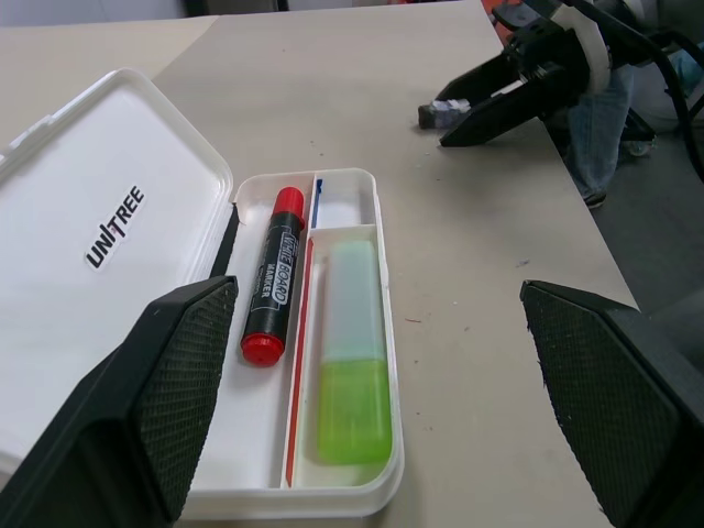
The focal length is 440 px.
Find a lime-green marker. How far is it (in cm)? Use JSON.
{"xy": [353, 404], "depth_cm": 15.5}
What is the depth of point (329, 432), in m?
0.150
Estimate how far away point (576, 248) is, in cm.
22.3
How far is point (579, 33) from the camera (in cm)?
26.1
